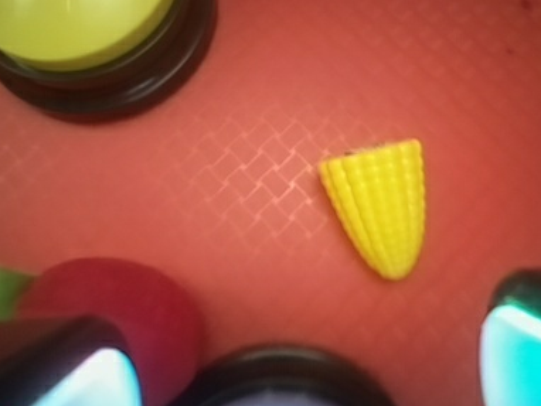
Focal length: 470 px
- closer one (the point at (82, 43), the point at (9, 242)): the point at (82, 43)
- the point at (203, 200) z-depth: 17 centimetres
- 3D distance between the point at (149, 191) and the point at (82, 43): 5 centimetres
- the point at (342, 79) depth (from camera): 17 centimetres
